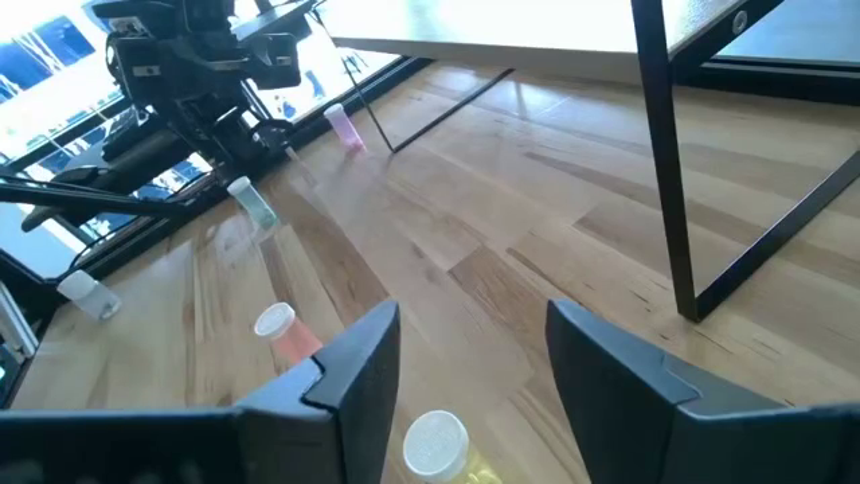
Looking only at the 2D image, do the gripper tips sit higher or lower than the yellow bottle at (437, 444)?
higher
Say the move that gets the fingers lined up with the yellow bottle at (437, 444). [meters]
left by 0.011 m; down by 0.077 m
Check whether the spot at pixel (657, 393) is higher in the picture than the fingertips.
no
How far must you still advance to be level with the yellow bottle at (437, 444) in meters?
0.036 m
